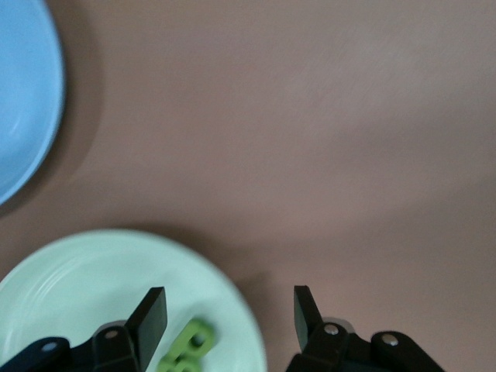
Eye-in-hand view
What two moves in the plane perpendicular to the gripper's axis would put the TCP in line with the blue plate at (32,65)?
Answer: 14.0 centimeters left and 13.8 centimeters up
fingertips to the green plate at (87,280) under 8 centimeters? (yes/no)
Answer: no
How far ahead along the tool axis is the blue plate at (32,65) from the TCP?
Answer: about 6.0 centimeters
